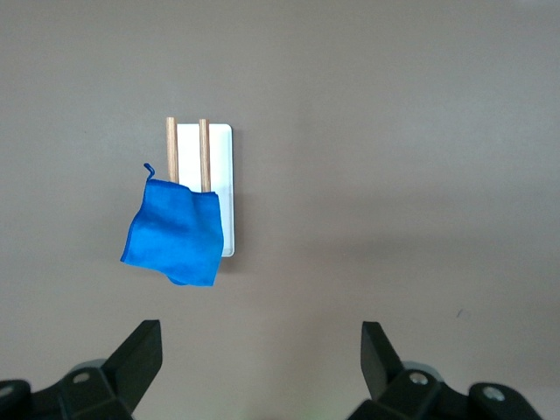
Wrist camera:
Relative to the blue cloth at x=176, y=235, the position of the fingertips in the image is lower.
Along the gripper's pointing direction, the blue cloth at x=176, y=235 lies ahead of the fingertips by 31.0 centimeters.
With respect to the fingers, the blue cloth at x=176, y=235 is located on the left.
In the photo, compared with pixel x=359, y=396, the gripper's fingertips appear higher.
